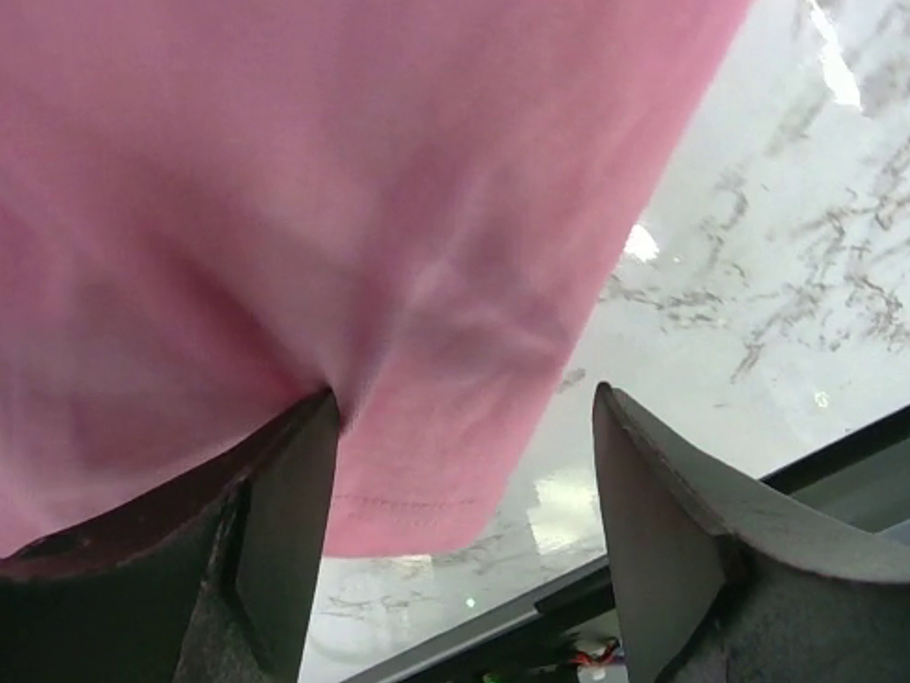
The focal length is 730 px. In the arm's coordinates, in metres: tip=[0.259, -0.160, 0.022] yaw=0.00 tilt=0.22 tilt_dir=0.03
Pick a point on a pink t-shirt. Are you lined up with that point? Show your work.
Pink t-shirt: at (331, 108)
Where the gripper would land: (457, 388)
Error right in the picture ≈ -0.016 m
Error up in the picture ≈ 0.070 m
Picture right, in the arm's axes = (cos(yaw), sin(yaw)) = (cos(0.00), sin(0.00)) = (1.000, 0.000)
Picture up, in the arm's axes = (-sin(yaw), cos(yaw)) = (0.000, 1.000)
Move = error right × picture right + error up × picture up = -0.016 × (1.000, 0.000) + 0.070 × (0.000, 1.000) = (-0.016, 0.070) m
Target = tip + move = (0.259, -0.160) + (-0.016, 0.070) = (0.243, -0.090) m
Distance to move = √((-0.016)² + 0.070²) = 0.072 m
Lined up (within 0.02 m)? 0.072 ≥ 0.02, so no
